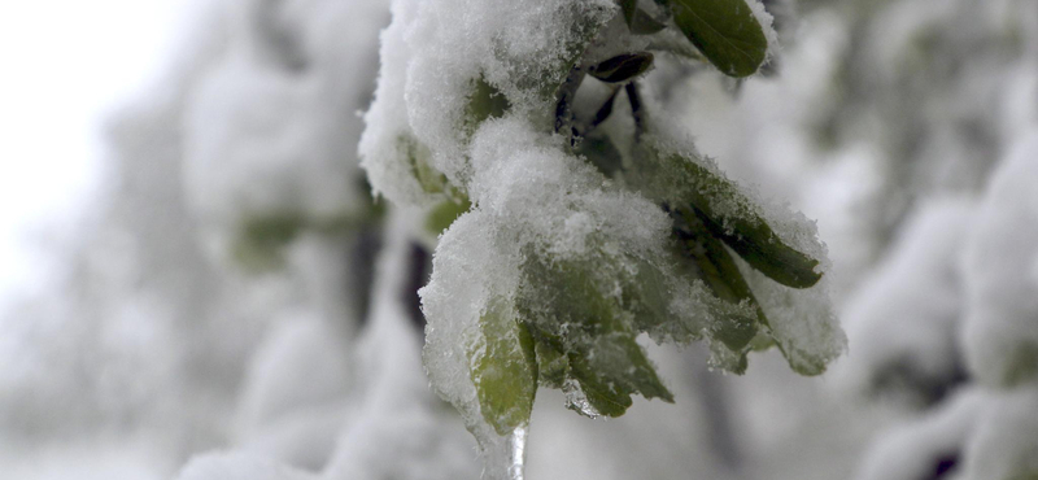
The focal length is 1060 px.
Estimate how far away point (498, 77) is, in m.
0.26
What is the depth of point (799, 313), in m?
0.28
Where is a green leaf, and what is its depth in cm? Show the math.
Pixel: (588, 334)
Opposite edges: (535, 256), (631, 401)
Apparent span = sqrt((631 - 535)**2 + (401 - 256)**2) = 174 px
Actual span ~ 3.8 cm
Depth = focal length * actual span / apparent span = 1060 * 3.8 / 174 = 23.1 cm
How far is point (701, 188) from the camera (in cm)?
26.0
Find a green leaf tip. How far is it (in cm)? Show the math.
Pixel: (504, 369)
Opposite edges: (498, 301), (507, 433)
Apparent span = sqrt((507 - 498)**2 + (433 - 301)**2) = 132 px
Actual span ~ 2.9 cm
Depth = focal length * actual span / apparent span = 1060 * 2.9 / 132 = 23.3 cm
